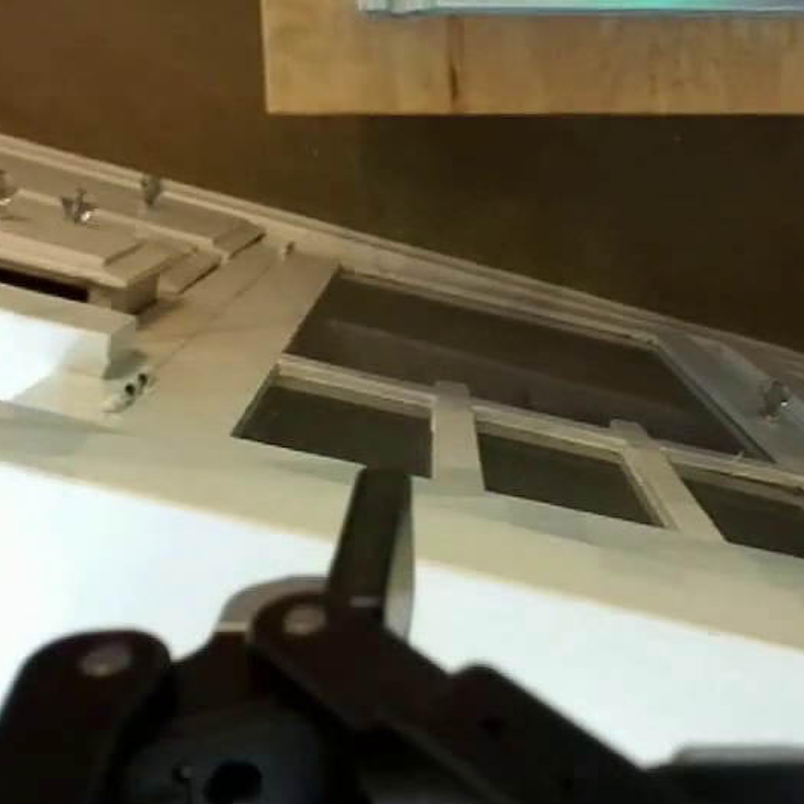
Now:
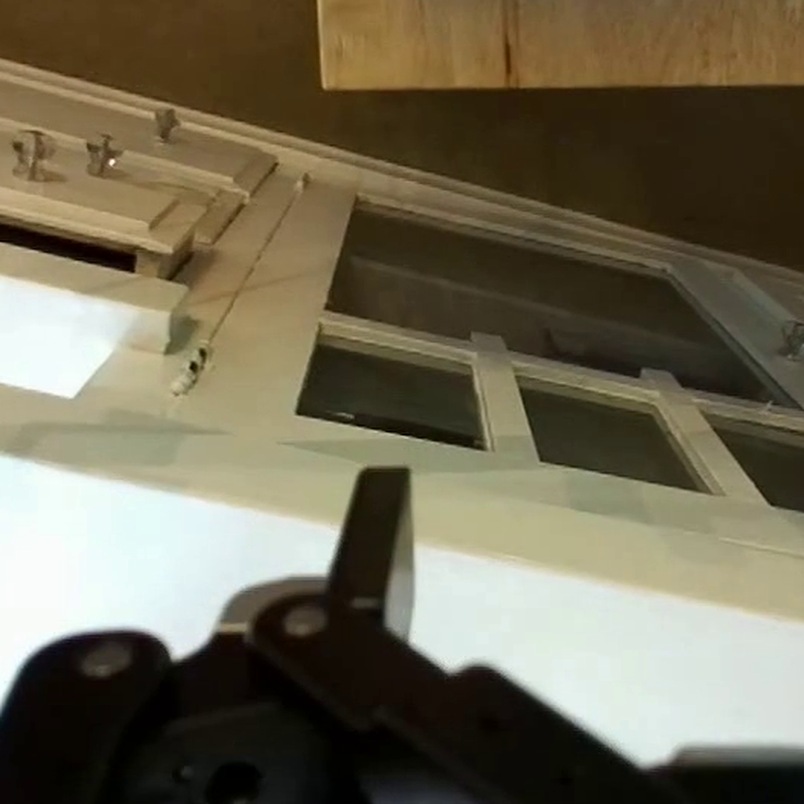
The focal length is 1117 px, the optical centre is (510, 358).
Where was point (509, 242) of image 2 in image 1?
[493, 313]
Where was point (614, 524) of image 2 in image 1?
[542, 536]
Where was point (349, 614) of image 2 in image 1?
on the gripper
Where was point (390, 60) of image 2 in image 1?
[335, 85]
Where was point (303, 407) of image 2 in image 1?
[241, 431]
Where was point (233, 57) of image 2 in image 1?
[225, 132]
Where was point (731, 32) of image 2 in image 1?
[678, 60]
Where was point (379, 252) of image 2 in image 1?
[358, 315]
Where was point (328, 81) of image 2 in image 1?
[273, 106]
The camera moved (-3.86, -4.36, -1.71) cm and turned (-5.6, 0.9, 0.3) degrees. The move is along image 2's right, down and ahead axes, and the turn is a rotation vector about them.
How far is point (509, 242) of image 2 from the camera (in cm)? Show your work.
Match in image 1: (493, 313)
Lens distortion: small
With the camera's turn undone = (493, 313) rotated by (5.6, -0.9, -0.3) degrees = (475, 203)
Disparity in y = 203 − 242 = -39 px
Pixels from centre = 203 − 358 = -155 px
Depth = (focal length × move down − pixels from centre × move ahead) ÷ disparity = (1117 × (-4.36) − (-155) × (-1.71)) ÷ (-39) = (-4870.12 − 265.05) ÷ (-39) = -5135.17 ÷ (-39) = 131.7 cm
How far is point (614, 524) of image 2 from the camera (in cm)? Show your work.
Match in image 1: (542, 536)
Lens distortion: small
With the camera's turn undone = (542, 536) rotated by (5.6, -0.9, -0.3) degrees = (525, 425)
Disparity in y = 425 − 524 = -99 px
Pixels from centre = 425 − 358 = 67 px
Depth = (focal length × move down − pixels from centre × move ahead) ÷ disparity = (1117 × (-4.36) − 67 × (-1.71)) ÷ (-99) = (-4870.12 − (-114.57)) ÷ (-99) = -4755.55 ÷ (-99) = 48.0 cm
